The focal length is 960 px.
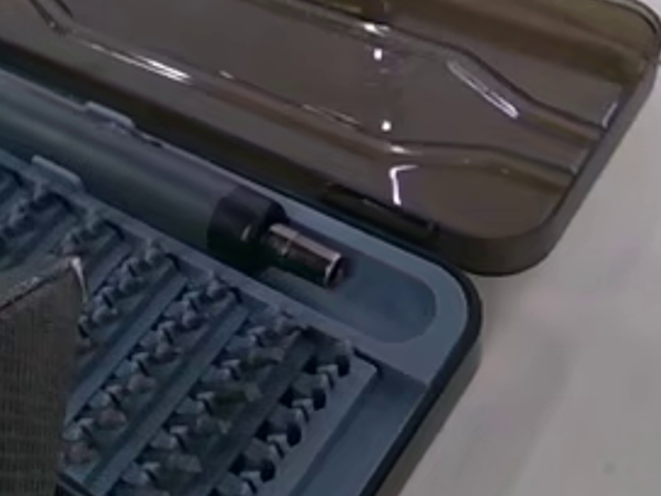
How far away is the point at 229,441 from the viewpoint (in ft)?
0.606

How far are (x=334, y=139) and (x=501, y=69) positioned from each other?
49mm

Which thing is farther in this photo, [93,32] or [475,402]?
[93,32]

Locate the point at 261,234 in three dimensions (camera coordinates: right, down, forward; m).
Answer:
(-0.015, -0.003, 0.206)

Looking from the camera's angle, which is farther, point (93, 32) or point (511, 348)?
point (93, 32)

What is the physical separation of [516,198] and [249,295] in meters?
0.069

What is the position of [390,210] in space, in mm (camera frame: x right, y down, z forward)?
(13, -9, 222)

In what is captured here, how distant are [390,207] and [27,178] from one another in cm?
8.6

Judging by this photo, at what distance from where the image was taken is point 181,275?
0.208 meters

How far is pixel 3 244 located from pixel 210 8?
0.330 ft

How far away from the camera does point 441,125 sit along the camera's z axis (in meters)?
0.242

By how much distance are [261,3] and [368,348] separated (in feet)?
0.405

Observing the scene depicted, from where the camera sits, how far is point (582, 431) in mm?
198

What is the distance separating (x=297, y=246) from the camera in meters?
0.206

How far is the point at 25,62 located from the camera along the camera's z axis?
0.862 ft

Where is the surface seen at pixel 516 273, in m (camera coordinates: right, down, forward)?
(0.042, 0.006, 0.222)

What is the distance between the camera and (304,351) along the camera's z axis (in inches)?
7.67

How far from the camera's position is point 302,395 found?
191mm

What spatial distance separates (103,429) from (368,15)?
14.0 centimetres

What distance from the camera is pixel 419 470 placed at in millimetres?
198
